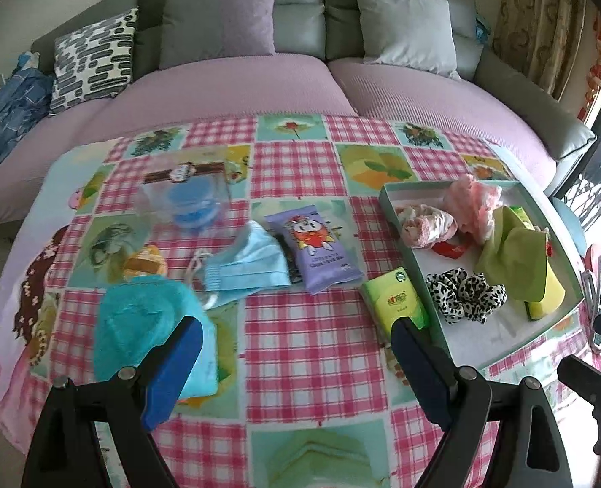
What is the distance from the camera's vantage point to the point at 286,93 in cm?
50.8

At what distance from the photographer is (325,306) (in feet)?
0.79

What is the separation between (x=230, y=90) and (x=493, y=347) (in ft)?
2.21

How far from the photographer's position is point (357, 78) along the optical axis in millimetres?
636

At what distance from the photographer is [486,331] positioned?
21.7cm

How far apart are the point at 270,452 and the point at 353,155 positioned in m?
0.39

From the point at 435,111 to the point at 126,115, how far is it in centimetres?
76.6

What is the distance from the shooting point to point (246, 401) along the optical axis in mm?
187

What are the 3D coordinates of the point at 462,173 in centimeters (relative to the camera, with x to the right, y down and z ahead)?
(27.8, -12.2, 37.0)

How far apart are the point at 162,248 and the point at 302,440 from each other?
0.25 meters

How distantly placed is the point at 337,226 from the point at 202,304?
167 millimetres

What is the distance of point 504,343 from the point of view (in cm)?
20.8

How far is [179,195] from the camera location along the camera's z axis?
0.800 ft

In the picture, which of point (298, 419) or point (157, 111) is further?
point (157, 111)

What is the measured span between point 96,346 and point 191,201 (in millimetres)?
169

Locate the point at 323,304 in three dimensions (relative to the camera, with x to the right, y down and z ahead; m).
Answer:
(0.022, 0.057, 0.241)

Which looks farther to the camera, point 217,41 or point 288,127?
point 217,41

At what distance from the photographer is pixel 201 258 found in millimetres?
252

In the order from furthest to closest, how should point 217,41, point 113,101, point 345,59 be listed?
1. point 345,59
2. point 217,41
3. point 113,101

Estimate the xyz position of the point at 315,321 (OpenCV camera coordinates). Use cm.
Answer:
(1.4, 7.2, 23.2)

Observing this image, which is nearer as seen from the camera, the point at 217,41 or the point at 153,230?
the point at 153,230

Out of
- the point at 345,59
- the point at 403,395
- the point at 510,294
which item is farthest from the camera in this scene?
the point at 345,59

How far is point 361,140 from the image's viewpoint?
1.305ft
